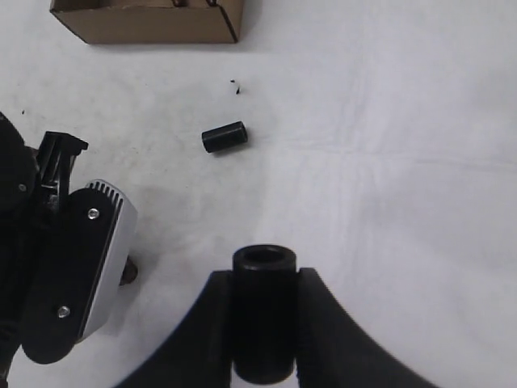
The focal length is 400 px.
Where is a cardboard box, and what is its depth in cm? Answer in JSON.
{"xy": [149, 19], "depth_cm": 32.4}
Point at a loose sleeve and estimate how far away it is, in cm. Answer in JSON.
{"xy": [224, 135], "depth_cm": 31.1}
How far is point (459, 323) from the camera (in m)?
0.269
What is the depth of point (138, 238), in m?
0.325
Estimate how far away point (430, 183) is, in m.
0.291
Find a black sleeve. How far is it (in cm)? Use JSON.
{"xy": [264, 322], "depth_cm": 10.1}
